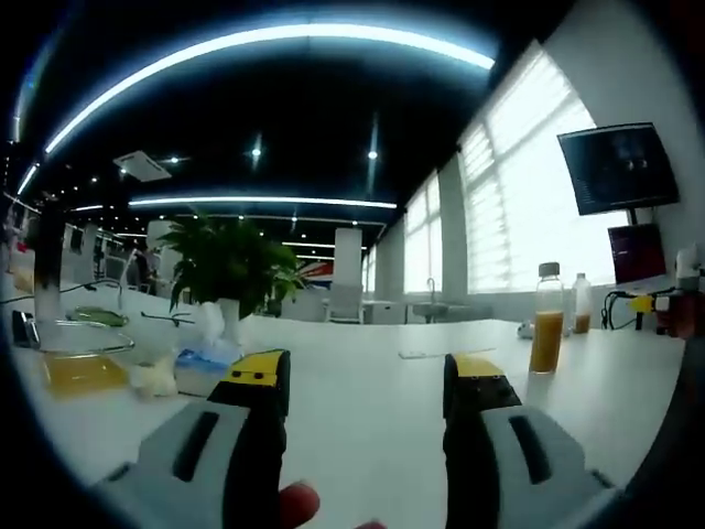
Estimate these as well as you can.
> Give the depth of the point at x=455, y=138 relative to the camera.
~2.6 m
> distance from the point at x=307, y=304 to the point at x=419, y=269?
~1.9 m
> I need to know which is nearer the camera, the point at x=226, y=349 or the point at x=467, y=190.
the point at x=226, y=349
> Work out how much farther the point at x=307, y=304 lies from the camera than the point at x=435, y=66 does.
~1.0 m
